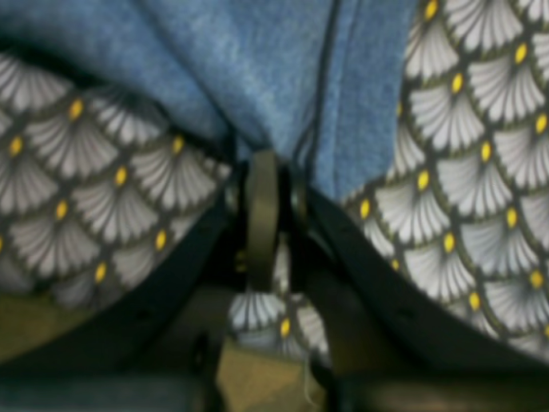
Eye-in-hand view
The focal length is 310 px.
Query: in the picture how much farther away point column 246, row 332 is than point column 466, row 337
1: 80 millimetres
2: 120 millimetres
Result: 1
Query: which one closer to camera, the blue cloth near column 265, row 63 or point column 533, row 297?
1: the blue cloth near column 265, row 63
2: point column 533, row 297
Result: 1
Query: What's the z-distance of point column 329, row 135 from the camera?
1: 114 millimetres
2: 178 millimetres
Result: 1
